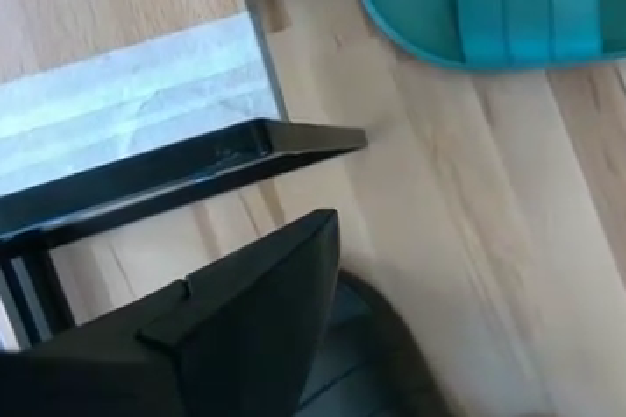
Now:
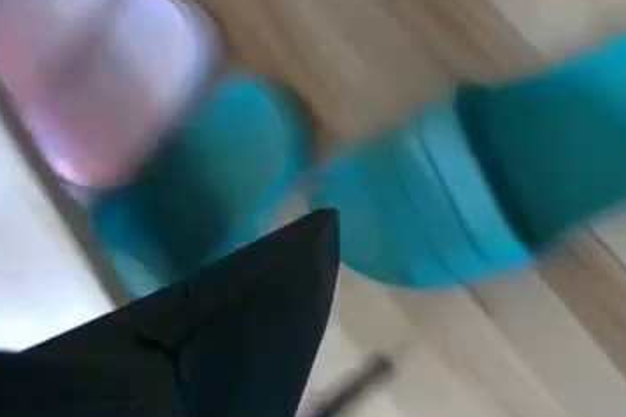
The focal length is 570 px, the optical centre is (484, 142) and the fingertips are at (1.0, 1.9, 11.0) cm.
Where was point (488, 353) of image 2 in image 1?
[473, 152]
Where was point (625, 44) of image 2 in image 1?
out of view
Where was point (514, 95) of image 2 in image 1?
out of view
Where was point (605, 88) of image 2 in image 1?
out of view
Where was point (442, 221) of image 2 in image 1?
out of view
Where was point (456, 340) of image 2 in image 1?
[445, 131]
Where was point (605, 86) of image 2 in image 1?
out of view
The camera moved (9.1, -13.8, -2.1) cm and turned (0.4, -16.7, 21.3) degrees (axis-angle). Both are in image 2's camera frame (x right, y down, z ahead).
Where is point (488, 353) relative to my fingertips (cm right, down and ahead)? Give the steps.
Match in image 1: (473, 152)
Lens distortion: small
With the camera's turn undone = (473, 152) rotated by (-0.4, 16.7, -21.3) degrees = (645, 128)
Disparity in y = 128 - 353 = -225 px
Pixels from centre = 128 - 142 = -14 px
Depth = (focal length · move down - pixels from centre · move ahead) / disparity = (570 · (-13.8) - (-14) · (-2.1)) / (-225) = (-7866 - 29.4) / (-225) = -7895.4 / (-225) = 35.1 cm
Right of the camera = (x - centre x) · depth / focal length = (488 - 484) · 35.1 / 570 = 0.2 cm
Down from the camera = (y - centre y) · depth / focal length = (353 - 142) · 35.1 / 570 = 13.0 cm
Offset = (right, down, depth) - fingertips = (0.2, 13.0, 35.1) - (1.0, 1.9, 11.0) = (-0.8, 11.1, 24.1) cm
Between the fingers? no
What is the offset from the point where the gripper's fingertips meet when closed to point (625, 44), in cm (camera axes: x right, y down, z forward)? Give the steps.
Match in image 1: out of view, so can't triangulate
Depth by eye ≈ 29.8 cm
Right of the camera = (x - centre x) · depth / focal length = (625 - 484) · 29.8 / 570 = 7.4 cm
Down from the camera = (y - centre y) · depth / focal length = (44 - 142) · 29.8 / 570 = -5.1 cm
Offset = (right, down, depth) - fingertips = (7.4, -5.1, 29.8) - (1.0, 1.9, 11.0) = (6.4, -7.0, 18.8) cm
Between the fingers? no
